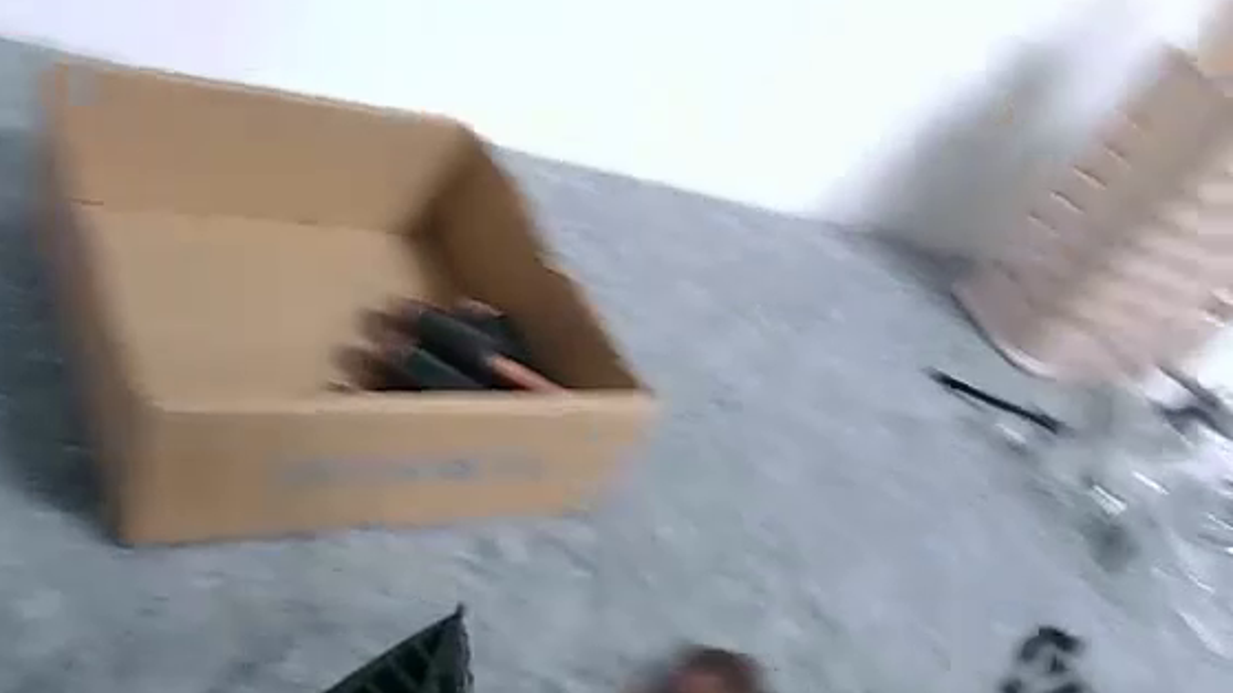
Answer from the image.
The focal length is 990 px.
250 millimeters wide hole, the box seen at (230, 224) pass or not
A) Yes
B) No
Answer:
A) Yes
In this picture, how far from the camera is the box seen at (230, 224)?
A) 359 millimeters
B) 782 millimeters
C) 1701 millimeters
D) 3702 millimeters
Answer:
A) 359 millimeters
